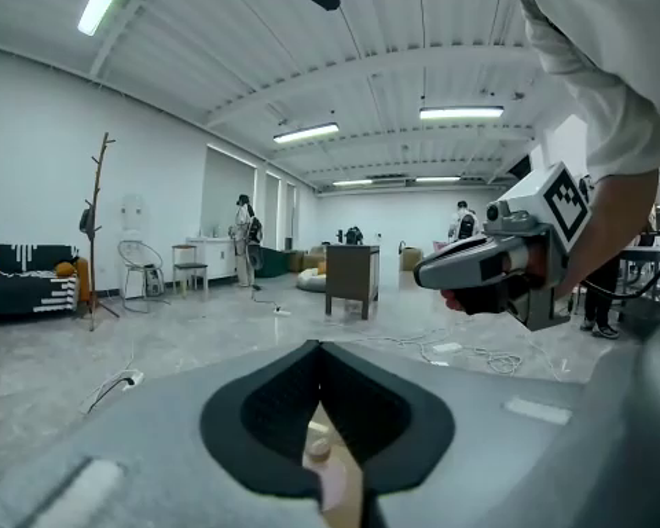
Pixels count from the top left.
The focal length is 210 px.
From the camera, how far is pixel (351, 63)?
A) 1.77 m B) 1.17 m
-> A
Is pixel (151, 215) at a shallower depth than pixel (217, 231)?
A) Yes B) No
-> A
Checking: how far is pixel (205, 233) from my camera right now?
A) 3.30 m B) 1.53 m
-> A
Distance of pixel (234, 138) from the lens?
A) 1.56 m B) 7.15 m C) 3.34 m D) 0.73 m
-> C
